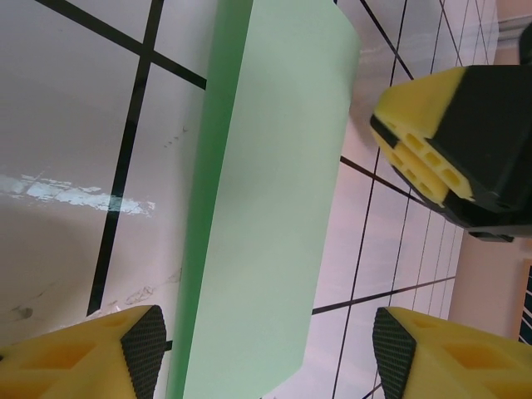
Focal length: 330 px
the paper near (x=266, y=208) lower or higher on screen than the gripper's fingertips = higher
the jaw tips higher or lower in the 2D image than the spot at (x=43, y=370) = higher
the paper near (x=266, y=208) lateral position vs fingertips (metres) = 0.001 left
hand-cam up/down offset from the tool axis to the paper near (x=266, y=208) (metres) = 0.002 up
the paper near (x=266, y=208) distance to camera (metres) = 0.151
